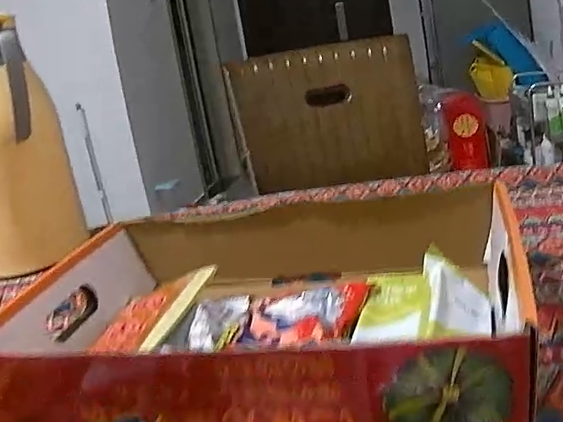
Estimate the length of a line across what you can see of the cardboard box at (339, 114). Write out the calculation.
Physical size ≈ 37.9 cm
Edge pixels: (239, 129), (419, 103)
Apparent size = sqrt((419 - 239)^2 + (129 - 103)^2) = 182 px
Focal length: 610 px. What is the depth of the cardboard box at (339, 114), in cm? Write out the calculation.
Distance = focal length * physical size / apparent size = 610 * 37.9 / 182 = 127.0 cm
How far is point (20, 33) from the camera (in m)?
2.53
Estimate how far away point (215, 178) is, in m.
3.91
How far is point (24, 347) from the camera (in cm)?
36.1
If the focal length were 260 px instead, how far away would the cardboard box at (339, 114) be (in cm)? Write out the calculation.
Distance = focal length * physical size / apparent size = 260 * 37.9 / 182 = 54.1 cm
